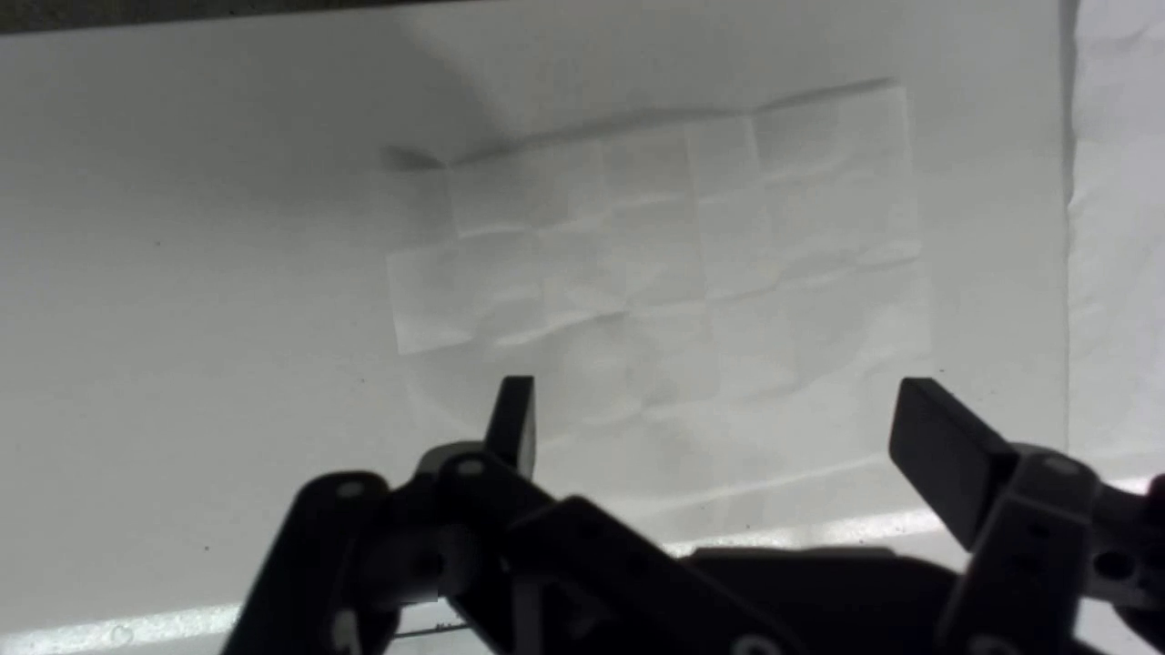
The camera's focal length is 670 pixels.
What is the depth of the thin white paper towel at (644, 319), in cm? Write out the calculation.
Real span ≈ 17.7 cm
Endpoints: (401, 361), (923, 273)
Span in the image = √((923 - 401)² + (361 - 273)²) = 529 px
Depth = focal length × real span / span in the image = 670 × 17.7 / 529 = 22.4 cm
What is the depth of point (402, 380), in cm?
21.9
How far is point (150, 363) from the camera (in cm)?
21.1
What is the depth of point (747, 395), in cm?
22.9
